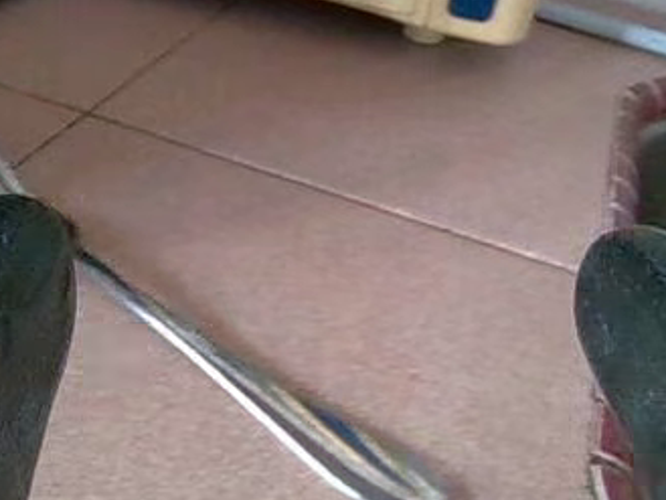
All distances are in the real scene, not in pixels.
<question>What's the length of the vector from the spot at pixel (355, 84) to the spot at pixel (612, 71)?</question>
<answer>13.4 cm</answer>
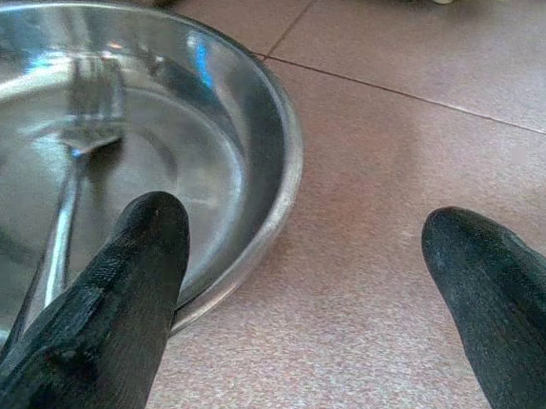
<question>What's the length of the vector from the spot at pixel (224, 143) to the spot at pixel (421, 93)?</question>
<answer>12.8 cm</answer>
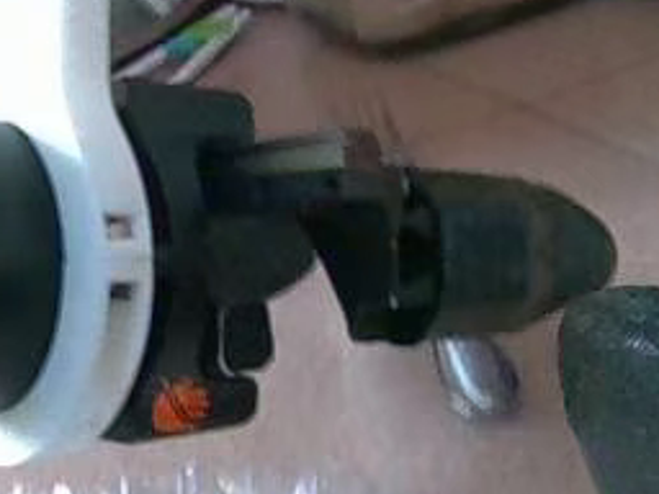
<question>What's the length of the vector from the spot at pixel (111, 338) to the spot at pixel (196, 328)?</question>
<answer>1.8 cm</answer>
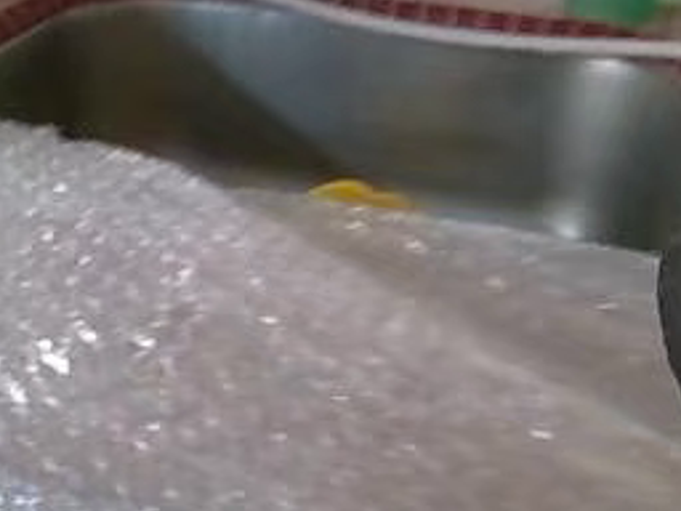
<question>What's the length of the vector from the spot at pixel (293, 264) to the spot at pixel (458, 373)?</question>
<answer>6.6 cm</answer>
